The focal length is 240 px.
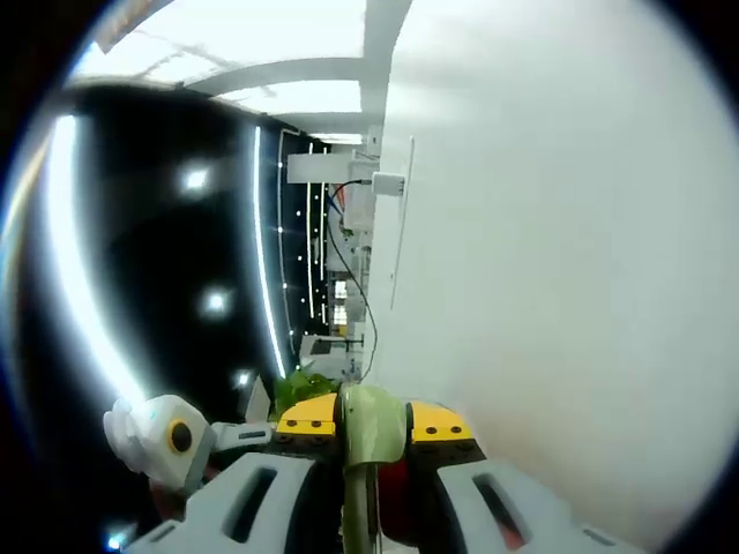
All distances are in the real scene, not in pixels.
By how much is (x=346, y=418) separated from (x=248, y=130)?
4.66 metres

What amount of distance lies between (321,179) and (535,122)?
17.338 ft

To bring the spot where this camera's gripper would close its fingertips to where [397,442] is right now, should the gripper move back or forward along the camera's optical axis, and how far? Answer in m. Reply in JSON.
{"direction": "back", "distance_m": 0.045}

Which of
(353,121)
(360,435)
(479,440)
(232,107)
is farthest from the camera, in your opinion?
(353,121)

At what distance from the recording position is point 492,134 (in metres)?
0.11

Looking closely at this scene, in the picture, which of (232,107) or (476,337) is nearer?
(476,337)

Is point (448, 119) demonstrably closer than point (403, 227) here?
Yes

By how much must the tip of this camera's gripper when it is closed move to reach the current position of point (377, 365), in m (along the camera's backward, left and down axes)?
(-0.547, 0.028, 0.177)

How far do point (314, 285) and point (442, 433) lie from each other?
6.00 meters

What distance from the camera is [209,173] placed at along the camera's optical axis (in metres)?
2.54

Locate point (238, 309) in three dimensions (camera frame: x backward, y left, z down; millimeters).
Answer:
(-3542, 2397, 423)

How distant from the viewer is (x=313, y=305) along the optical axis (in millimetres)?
5868

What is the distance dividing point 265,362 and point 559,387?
5077 mm

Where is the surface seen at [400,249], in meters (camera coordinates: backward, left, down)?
(-0.390, -0.028, -0.056)

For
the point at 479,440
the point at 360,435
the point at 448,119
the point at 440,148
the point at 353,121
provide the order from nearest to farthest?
the point at 360,435 → the point at 479,440 → the point at 448,119 → the point at 440,148 → the point at 353,121

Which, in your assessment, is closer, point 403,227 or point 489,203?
point 489,203

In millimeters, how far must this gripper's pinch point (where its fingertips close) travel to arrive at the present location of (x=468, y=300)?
66

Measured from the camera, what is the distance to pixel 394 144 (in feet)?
1.63

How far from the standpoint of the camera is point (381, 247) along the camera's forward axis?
697 mm

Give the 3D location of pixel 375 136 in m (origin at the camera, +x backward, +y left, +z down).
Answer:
(-2.567, 0.084, -1.786)

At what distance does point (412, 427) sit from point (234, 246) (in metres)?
4.11

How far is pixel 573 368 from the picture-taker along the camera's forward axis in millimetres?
60

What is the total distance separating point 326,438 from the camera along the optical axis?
0.07m

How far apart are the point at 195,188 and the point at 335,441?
3.59 meters

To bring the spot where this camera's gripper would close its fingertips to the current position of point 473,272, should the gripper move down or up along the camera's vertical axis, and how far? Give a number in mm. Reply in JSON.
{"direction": "up", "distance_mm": 62}

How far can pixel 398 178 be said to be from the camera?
0.35 metres

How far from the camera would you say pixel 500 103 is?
9.5 centimetres
